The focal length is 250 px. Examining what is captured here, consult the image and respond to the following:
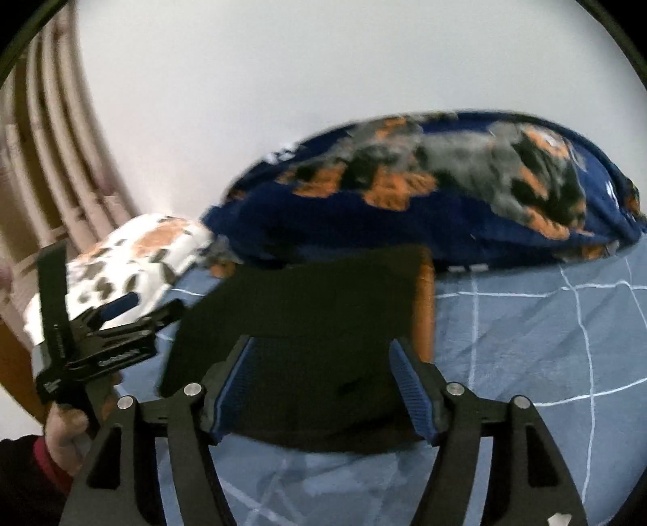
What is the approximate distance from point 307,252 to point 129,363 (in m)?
0.25

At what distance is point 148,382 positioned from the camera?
278mm

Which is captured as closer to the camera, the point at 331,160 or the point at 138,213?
the point at 331,160

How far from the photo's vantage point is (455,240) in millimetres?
231

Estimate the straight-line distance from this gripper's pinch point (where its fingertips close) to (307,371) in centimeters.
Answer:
8.6

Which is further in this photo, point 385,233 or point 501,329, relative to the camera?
point 385,233

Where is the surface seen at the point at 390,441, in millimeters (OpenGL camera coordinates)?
(49, -120, -144)

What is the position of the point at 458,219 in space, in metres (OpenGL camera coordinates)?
(0.138, 0.056, -0.222)

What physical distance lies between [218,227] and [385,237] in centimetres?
42.8

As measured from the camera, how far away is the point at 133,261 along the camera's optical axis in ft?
1.61

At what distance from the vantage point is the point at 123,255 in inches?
19.92

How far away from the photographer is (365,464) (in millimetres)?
142

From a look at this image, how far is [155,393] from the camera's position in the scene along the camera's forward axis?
25.8 centimetres

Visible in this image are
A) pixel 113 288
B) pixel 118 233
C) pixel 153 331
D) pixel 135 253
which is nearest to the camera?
pixel 153 331

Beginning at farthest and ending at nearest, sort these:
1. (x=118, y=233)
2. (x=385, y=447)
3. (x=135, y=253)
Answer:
(x=118, y=233) > (x=135, y=253) > (x=385, y=447)

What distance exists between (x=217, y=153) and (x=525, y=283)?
0.64 m

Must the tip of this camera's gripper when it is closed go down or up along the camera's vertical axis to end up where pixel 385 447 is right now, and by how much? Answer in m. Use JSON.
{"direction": "down", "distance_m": 0.089}

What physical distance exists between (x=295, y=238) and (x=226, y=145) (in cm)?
35.2

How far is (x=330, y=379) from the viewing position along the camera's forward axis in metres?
0.19

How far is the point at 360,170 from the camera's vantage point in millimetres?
292

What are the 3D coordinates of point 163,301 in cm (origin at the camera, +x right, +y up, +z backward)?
(-35.1, -6.0, -46.6)

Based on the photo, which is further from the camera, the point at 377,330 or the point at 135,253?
the point at 135,253

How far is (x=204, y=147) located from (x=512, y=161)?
24.59 inches

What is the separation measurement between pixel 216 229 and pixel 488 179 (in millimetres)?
553

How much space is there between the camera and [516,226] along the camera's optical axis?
7.66 inches

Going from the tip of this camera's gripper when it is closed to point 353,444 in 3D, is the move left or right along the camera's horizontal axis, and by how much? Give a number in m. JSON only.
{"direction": "right", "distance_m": 0.022}

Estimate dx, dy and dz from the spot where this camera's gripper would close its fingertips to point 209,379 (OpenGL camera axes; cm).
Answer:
(-4.2, -0.2, 5.1)
